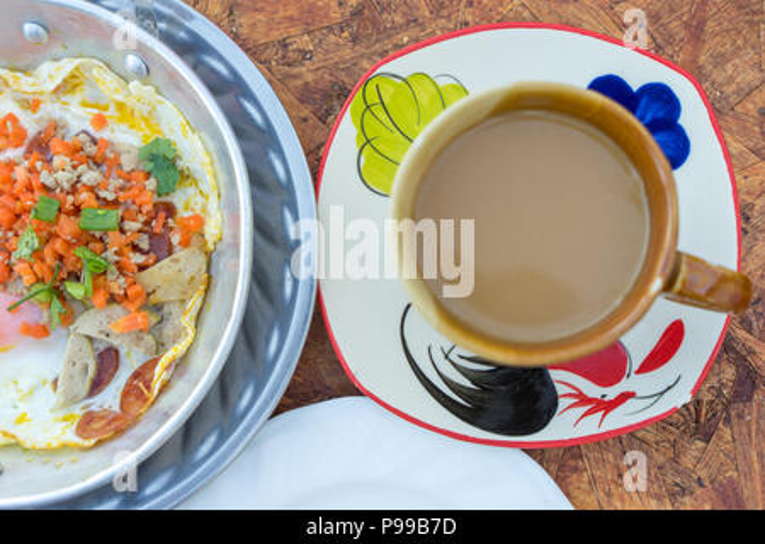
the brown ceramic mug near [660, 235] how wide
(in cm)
Somewhere near 8.5cm.
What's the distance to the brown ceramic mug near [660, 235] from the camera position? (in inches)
It's about 10.8in away.
